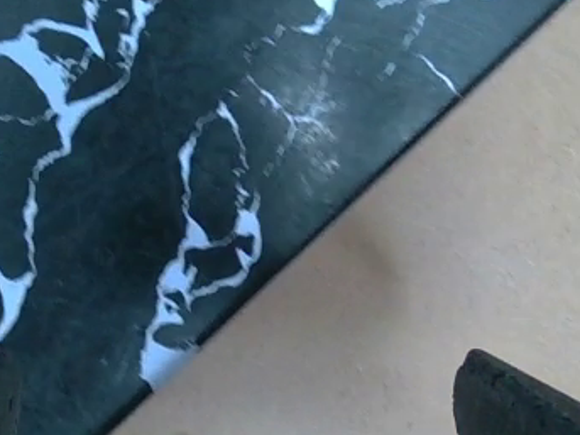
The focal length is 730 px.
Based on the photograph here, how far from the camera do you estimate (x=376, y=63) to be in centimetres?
16.3

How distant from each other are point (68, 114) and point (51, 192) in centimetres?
1.8

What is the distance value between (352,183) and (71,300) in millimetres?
71

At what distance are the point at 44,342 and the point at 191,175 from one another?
0.177 feet

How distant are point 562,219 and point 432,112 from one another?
0.132 feet

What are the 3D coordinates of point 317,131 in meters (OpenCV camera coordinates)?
(0.006, -0.019, 0.165)

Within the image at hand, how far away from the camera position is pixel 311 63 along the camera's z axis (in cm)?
16.2

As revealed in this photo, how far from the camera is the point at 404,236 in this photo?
17.1 cm

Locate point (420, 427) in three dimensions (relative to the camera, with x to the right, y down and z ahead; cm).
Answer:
(3.3, 5.3, 18.3)

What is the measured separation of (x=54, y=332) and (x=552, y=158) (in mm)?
122

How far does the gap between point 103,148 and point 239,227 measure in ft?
0.115

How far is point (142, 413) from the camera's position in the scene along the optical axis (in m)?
0.173

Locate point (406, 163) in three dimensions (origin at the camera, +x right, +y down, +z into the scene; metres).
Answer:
(0.026, -0.012, 0.168)

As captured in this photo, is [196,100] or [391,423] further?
[391,423]

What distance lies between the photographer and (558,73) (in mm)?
167

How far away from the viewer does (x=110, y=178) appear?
0.537 feet

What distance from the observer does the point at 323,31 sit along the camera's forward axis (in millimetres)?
161

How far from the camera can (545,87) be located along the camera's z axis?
167 mm

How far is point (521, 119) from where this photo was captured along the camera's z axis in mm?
168
